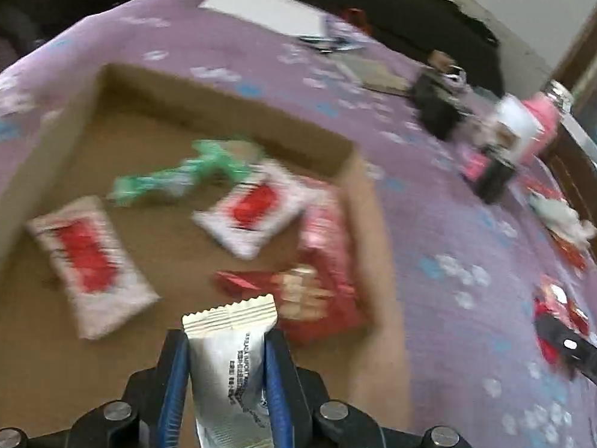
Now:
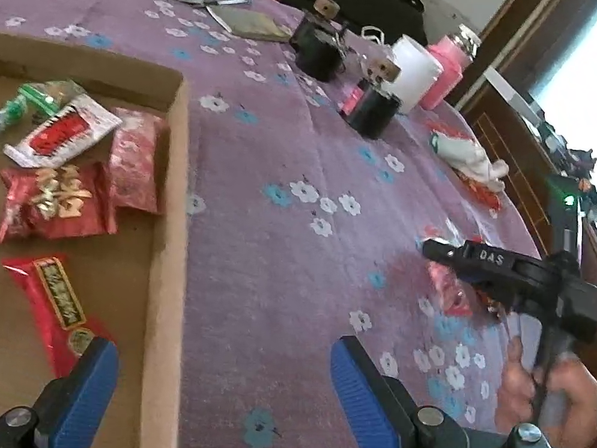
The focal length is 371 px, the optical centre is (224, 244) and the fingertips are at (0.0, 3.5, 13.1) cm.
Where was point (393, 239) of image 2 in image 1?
[511, 306]
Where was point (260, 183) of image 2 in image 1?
[418, 257]
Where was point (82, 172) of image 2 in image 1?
[315, 267]
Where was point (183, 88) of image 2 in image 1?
[357, 158]
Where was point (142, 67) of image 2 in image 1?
[314, 130]
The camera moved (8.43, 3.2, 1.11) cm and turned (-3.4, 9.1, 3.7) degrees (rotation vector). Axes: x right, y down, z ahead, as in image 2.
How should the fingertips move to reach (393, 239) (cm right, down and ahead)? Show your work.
In image 1: (511, 306)
Lens distortion: too large to triangulate
Depth by eye ≈ 31.4 cm
Right of the camera ≈ 15.4 cm
Down from the camera ≈ -0.5 cm
Offset = (right, down, depth) - fingertips = (15.4, -0.5, 31.4) - (0.0, 3.5, 13.1) = (15.4, -4.0, 18.3) cm
Between the fingers? no
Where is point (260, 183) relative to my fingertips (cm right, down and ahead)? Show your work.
In image 1: (418, 257)
Lens distortion: too large to triangulate
Depth by eye ≈ 28.1 cm
Right of the camera = (x - centre x) · depth / focal length = (260 - 224) · 28.1 / 371 = 2.7 cm
Down from the camera = (y - centre y) · depth / focal length = (183 - 244) · 28.1 / 371 = -4.6 cm
Offset = (right, down, depth) - fingertips = (2.7, -4.6, 28.1) - (0.0, 3.5, 13.1) = (2.7, -8.1, 15.0) cm
Between the fingers? no
